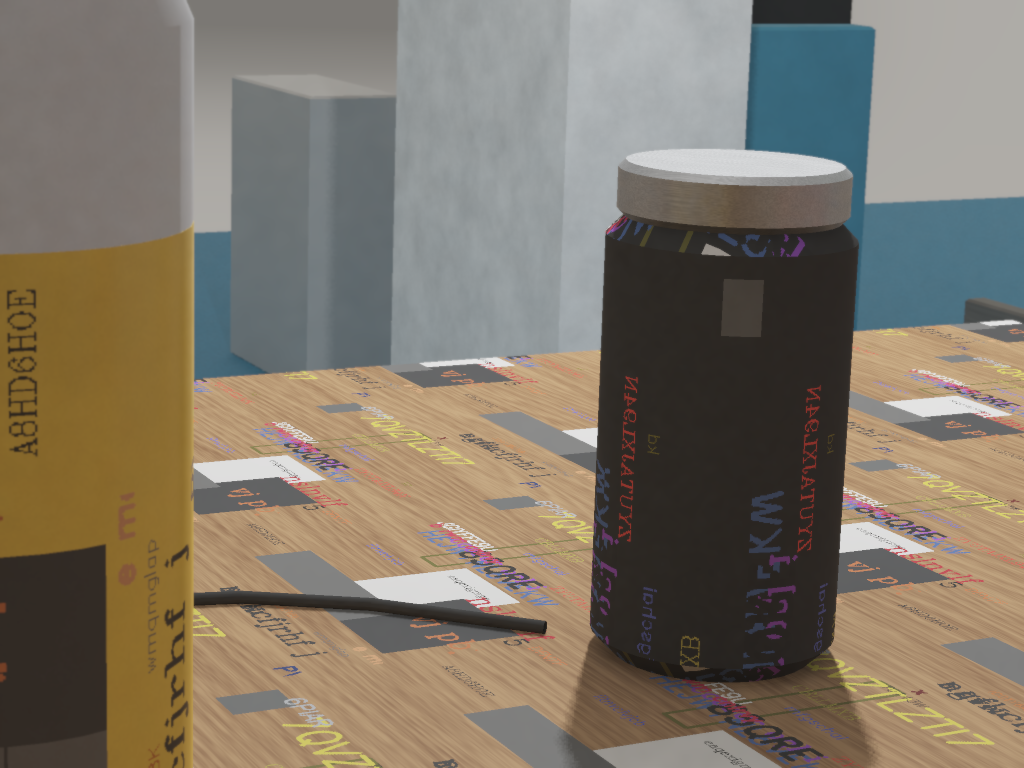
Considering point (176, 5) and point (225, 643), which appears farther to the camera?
point (225, 643)

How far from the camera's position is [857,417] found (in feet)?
3.149

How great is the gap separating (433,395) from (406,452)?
9.7cm

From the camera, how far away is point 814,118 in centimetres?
285.7

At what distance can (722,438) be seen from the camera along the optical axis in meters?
0.623

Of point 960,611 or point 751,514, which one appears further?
point 960,611

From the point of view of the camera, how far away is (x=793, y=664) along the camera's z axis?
2.114 feet

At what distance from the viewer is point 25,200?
388 mm

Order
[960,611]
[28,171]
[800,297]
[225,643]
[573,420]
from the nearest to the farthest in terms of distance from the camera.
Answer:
[28,171] < [800,297] < [225,643] < [960,611] < [573,420]

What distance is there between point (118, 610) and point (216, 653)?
24.4cm

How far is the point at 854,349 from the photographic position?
1095 millimetres

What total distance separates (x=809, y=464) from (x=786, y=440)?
0.43 inches

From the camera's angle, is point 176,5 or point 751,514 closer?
point 176,5

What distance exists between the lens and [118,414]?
40.5 cm

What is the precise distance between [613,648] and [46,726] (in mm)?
268

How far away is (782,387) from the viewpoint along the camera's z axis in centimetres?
62.2

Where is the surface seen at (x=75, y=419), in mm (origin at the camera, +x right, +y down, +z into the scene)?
(-73, 6, 399)

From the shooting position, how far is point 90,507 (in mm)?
405

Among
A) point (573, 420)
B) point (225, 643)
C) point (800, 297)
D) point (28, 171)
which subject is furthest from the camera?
point (573, 420)

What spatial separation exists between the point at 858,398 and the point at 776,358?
1.254ft

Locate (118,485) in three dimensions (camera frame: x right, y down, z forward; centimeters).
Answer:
(-6.7, 1.7, 40.8)

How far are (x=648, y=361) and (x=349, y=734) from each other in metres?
0.125

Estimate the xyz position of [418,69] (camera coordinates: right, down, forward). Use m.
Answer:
(-0.104, -0.349, 2.647)
